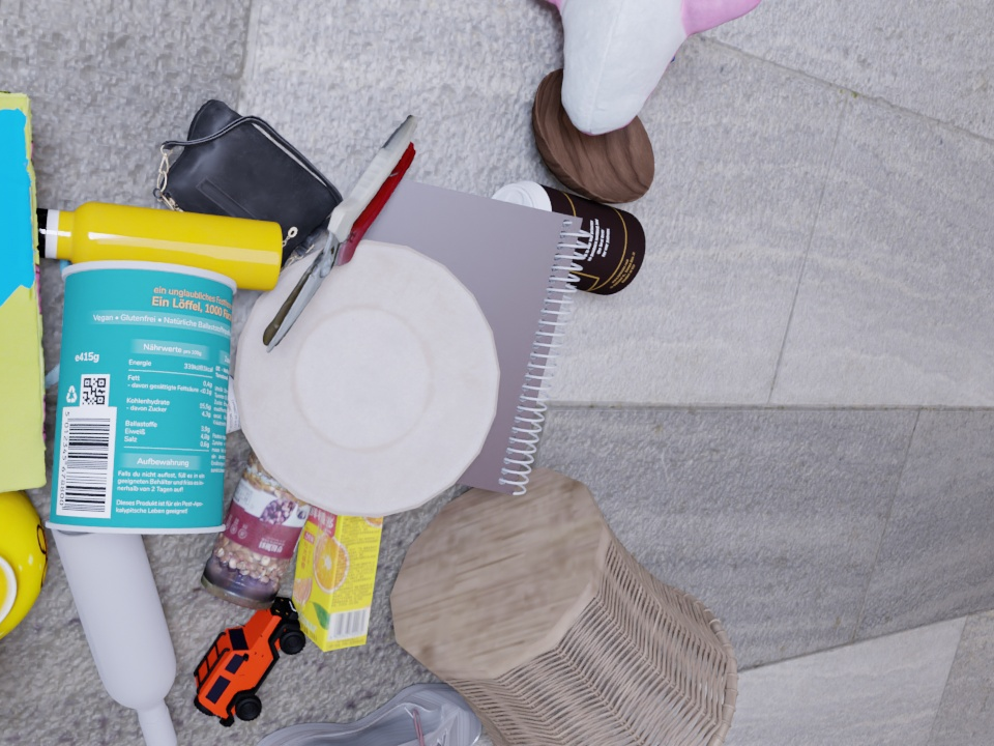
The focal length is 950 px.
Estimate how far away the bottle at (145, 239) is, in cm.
56.9
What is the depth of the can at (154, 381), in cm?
54.9
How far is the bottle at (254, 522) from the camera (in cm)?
68.1
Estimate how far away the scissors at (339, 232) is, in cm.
62.0
